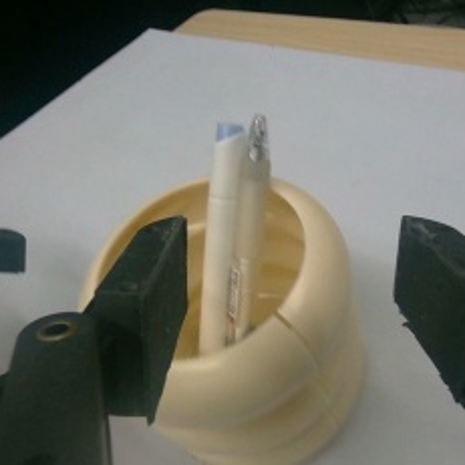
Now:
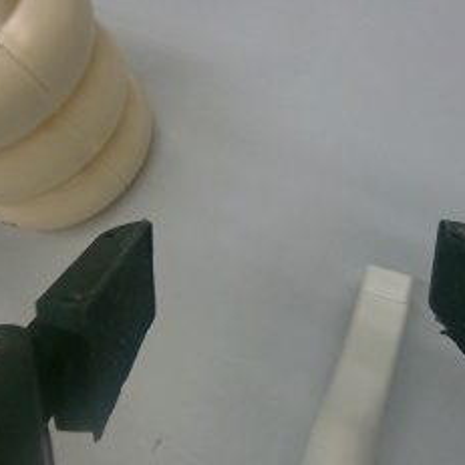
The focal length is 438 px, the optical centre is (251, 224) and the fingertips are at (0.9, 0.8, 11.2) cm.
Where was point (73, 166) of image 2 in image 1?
[309, 420]
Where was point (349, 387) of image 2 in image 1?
out of view
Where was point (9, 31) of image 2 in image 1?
[291, 304]
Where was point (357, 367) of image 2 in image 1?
out of view
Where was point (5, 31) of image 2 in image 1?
[287, 304]
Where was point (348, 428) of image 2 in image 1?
out of view
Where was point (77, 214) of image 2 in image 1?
[295, 461]
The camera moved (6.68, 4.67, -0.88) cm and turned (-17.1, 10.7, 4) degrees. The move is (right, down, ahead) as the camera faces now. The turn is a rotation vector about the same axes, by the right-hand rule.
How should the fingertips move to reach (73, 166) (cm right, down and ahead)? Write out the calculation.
In image 1: (309, 420)
Lens distortion: small
With the camera's turn undone = (309, 420) rotated by (17.1, -10.7, -4) degrees = (233, 275)
Shift in x = 233 - 73 = 160 px
Pixels from centre = 233 - 251 = -18 px
Depth = (focal length · move right - pixels from centre · move ahead) / shift = (438 · 6.68 - (-18) · (-0.88)) / 160 = (2925.84 - 15.84) / 160 = 2910 / 160 = 18.2 cm
Right of the camera = (x - centre x) · depth / focal length = (73 - 251) · 18.2 / 438 = -7.4 cm
Down from the camera = (y - centre y) · depth / focal length = (166 - 224) · 18.2 / 438 = -2.4 cm
Offset = (right, down, depth) - fingertips = (-7.4, -2.4, 18.2) - (0.9, 0.8, 11.2) = (-8.3, -3.2, 7.0) cm
Between the fingers? no
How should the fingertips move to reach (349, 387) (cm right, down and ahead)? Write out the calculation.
In image 1: out of view, so can't triangulate
Estimated depth ≈ 15.5 cm
Right of the camera = (x - centre x) · depth / focal length = (349 - 251) · 15.5 / 438 = 3.5 cm
Down from the camera = (y - centre y) · depth / focal length = (387 - 224) · 15.5 / 438 = 5.8 cm
Offset = (right, down, depth) - fingertips = (3.5, 5.8, 15.5) - (0.9, 0.8, 11.2) = (2.6, 5.0, 4.3) cm
Between the fingers? no
